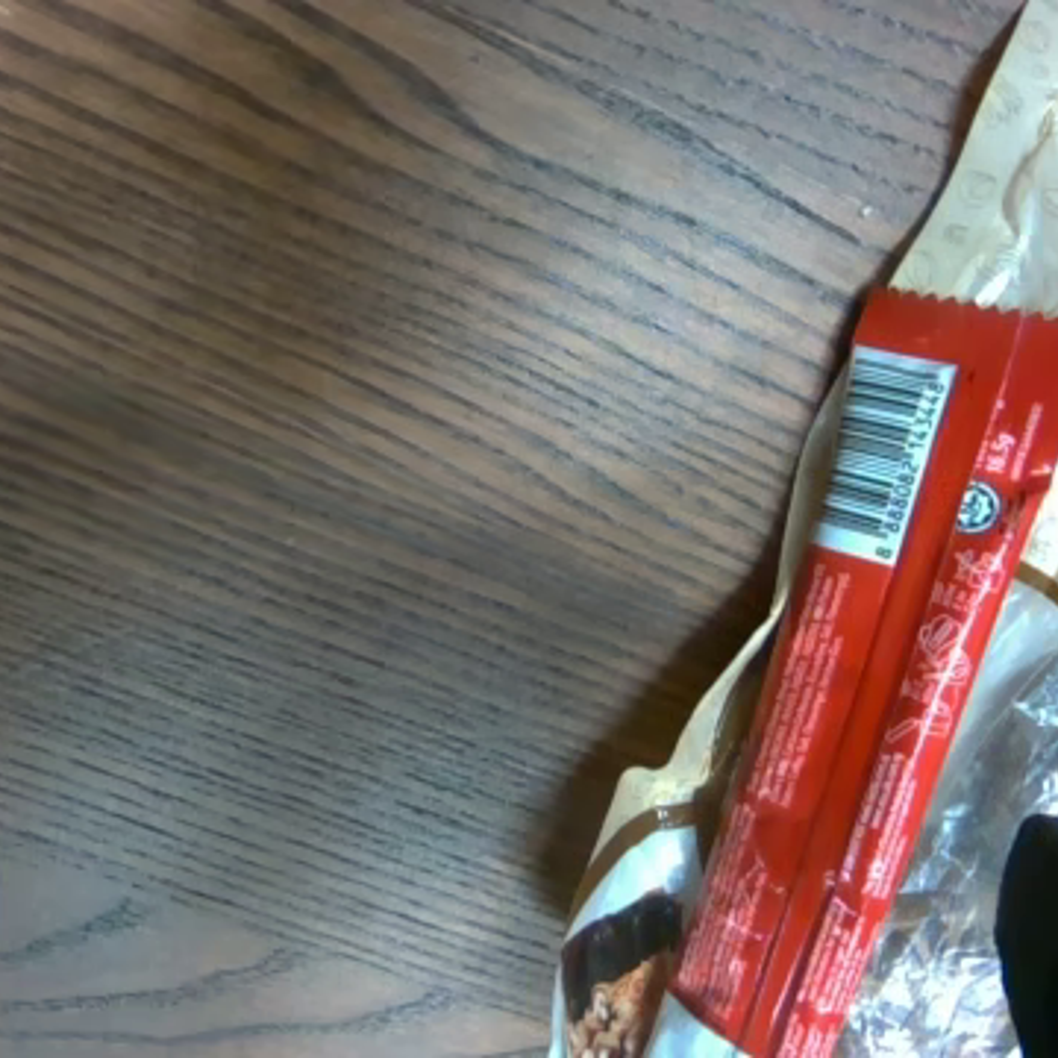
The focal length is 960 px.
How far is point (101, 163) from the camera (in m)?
0.15
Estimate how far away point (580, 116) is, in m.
0.15
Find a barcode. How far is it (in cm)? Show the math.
Pixel: (900, 383)
Endpoints: (856, 553), (905, 357)
Span in pixels = sqrt((905 - 856)^2 + (553 - 357)^2) = 202 px
Actual span: about 3.2 cm
Distance from the camera = focal length * actual span / span in pixels = 960 * 3.2 / 202 = 15.2 cm
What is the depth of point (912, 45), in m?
0.15
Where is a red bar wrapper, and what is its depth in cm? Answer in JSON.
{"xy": [965, 380], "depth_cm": 14.5}
